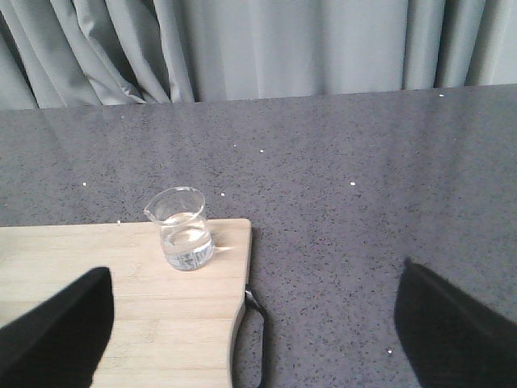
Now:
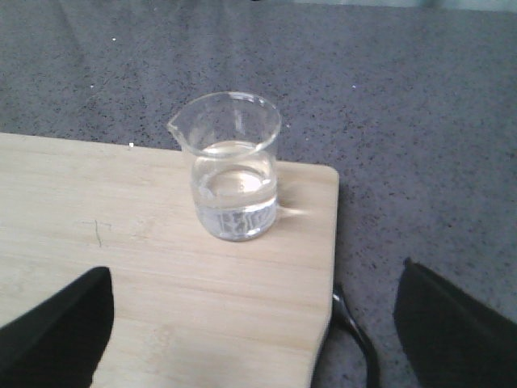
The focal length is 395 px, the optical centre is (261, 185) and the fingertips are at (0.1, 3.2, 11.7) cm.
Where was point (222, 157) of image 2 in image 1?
[176, 224]
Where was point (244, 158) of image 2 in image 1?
[189, 222]
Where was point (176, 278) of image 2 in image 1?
[157, 295]
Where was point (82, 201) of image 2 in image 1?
[94, 262]
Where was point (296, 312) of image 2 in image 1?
[225, 301]
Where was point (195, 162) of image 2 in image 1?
[161, 229]
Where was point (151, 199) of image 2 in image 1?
[137, 254]
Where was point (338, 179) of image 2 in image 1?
[250, 225]
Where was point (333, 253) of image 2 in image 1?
[246, 268]
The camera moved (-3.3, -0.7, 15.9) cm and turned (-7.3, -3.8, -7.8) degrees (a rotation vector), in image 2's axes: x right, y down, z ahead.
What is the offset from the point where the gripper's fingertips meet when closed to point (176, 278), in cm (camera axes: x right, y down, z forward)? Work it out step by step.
Same point in image 1: (157, 295)
Lens distortion: small
Without the rotation = (157, 295) rotated by (7.3, 3.8, 7.8) degrees = (177, 229)
Disparity in y = 229 - 278 = -49 px
Pixels from centre = 229 - 185 = 44 px
Depth = (focal length × move down - pixels from centre × move ahead) / disparity = (395 × (-0.7) - 44 × 15.9) / (-49) = (-276.5 - 699.6) / (-49) = -976.1 / (-49) = 19.9 cm
Right of the camera = (x - centre x) × depth / focal length = (176 - 261) × 19.9 / 395 = -4.3 cm
Down from the camera = (y - centre y) × depth / focal length = (278 - 185) × 19.9 / 395 = 4.7 cm
From the fingertips = (right, down, depth) - fingertips = (-4.3, 4.7, 19.9) - (0.1, 3.2, 11.7) = (-4.4, 1.5, 8.2) cm
If I closed now, would that point be between the fingertips? no
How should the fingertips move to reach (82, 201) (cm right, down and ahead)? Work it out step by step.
Same point in image 1: (94, 262)
Lens distortion: small
Without the rotation = (94, 262) rotated by (7.3, 3.8, 7.8) degrees = (121, 189)
Disparity in x = 121 - 82 = 39 px
Pixels from centre = 121 - 261 = -140 px
Depth = (focal length × move right - pixels from centre × move ahead) / disparity = (395 × (-3.3) - (-140) × 15.9) / 39 = (-1303.5 - (-2226)) / 39 = 922.5 / 39 = 23.7 cm
Right of the camera = (x - centre x) × depth / focal length = (82 - 261) × 23.7 / 395 = -10.7 cm
Down from the camera = (y - centre y) × depth / focal length = (201 - 185) × 23.7 / 395 = 1.0 cm
From the fingertips = (right, down, depth) - fingertips = (-10.7, 1.0, 23.7) - (0.1, 3.2, 11.7) = (-10.8, -2.2, 12.0) cm
If I closed now, would that point be between the fingertips? no
